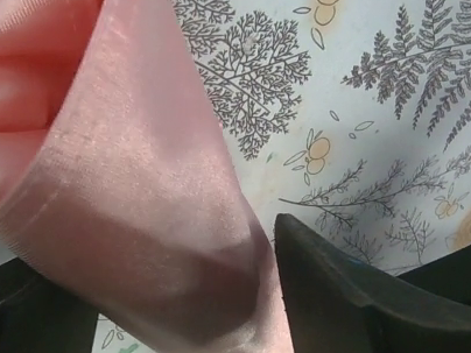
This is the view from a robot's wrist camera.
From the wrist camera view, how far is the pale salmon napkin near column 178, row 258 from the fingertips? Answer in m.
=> ~0.041 metres
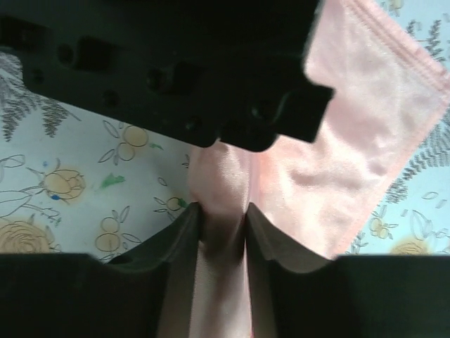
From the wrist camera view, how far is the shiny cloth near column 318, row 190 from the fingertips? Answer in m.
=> ~0.068 metres
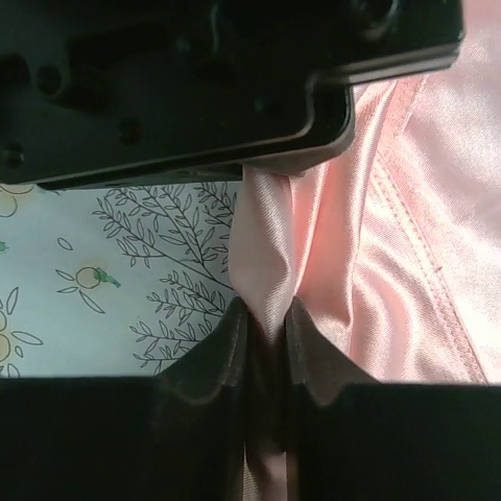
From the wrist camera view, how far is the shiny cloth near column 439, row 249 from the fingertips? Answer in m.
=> ~0.072 metres
